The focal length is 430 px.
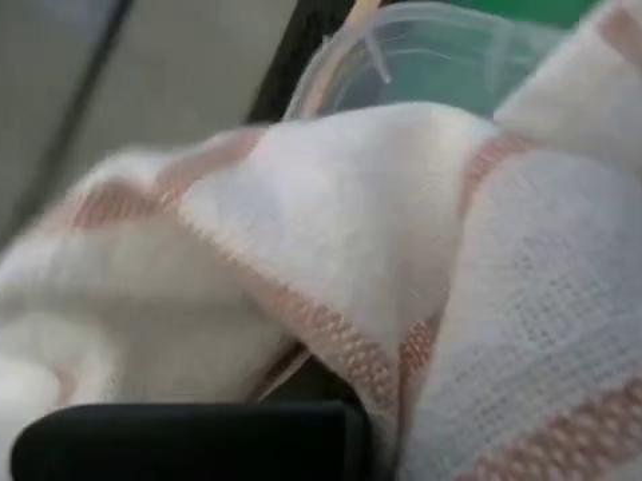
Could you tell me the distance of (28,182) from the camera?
5.869 feet

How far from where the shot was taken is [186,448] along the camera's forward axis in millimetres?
37

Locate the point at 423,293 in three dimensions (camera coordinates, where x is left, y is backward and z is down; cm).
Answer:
(-1.7, -7.1, 0.9)

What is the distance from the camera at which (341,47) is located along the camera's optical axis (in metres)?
0.128

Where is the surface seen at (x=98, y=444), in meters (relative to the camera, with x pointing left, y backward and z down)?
(0.019, -0.037, 0.017)

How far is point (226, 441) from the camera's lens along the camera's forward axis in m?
0.036

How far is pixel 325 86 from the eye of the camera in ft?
0.425

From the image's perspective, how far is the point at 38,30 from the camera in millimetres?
1851

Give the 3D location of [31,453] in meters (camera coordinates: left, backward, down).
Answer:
(0.025, -0.038, 0.018)

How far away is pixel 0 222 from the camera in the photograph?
5.941 ft

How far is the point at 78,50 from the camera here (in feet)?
5.863

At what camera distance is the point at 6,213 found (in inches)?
71.30
